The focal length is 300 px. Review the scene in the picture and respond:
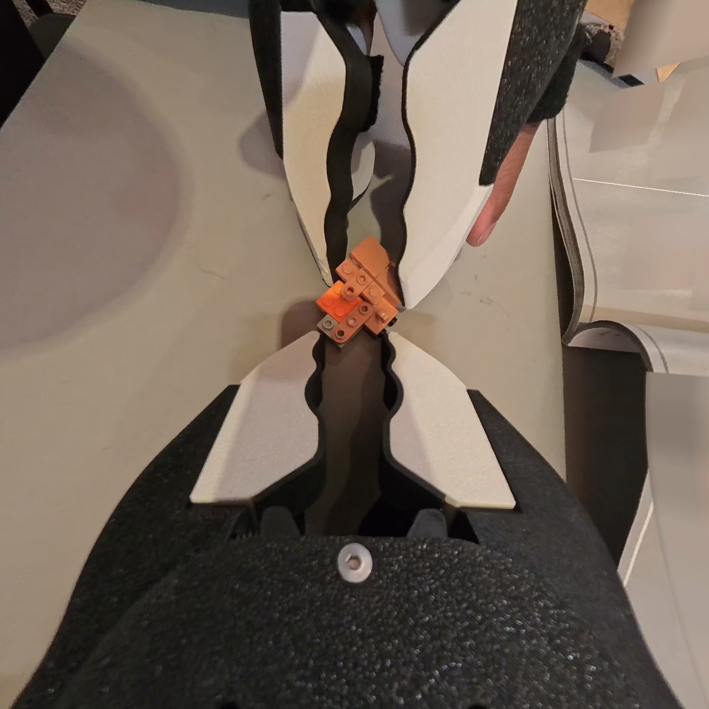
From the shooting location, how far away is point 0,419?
0.430 ft

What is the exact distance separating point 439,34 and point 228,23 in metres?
0.189

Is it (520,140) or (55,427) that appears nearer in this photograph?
(520,140)

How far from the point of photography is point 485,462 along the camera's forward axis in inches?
2.83

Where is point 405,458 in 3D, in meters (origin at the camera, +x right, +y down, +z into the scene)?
(0.012, 0.025, 0.073)

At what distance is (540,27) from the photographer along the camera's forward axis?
2.76 inches

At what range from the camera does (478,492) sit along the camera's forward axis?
0.066 meters

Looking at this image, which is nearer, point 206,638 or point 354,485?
point 206,638

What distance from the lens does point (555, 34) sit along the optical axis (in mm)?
69

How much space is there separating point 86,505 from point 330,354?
0.401ft

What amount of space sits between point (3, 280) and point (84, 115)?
0.332 ft

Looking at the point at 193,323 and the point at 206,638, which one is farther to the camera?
the point at 193,323

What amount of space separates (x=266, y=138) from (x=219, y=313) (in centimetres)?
10.6

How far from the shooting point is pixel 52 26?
7.23 inches

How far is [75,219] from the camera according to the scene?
15.2 cm

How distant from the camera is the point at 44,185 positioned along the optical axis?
155mm

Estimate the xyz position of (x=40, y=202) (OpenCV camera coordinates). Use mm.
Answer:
(-162, -78, 153)
